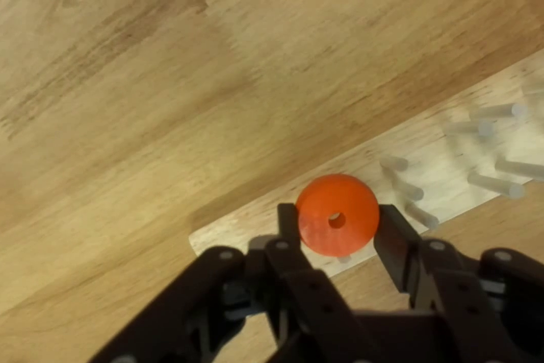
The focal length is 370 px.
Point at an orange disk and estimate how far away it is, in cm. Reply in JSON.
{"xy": [337, 199], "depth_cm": 15.8}
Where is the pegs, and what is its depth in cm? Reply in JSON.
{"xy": [526, 170], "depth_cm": 17.2}
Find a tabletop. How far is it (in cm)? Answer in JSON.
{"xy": [119, 76], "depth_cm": 19.8}
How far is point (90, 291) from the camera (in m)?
0.21
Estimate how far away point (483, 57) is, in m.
0.19
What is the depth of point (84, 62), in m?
0.20
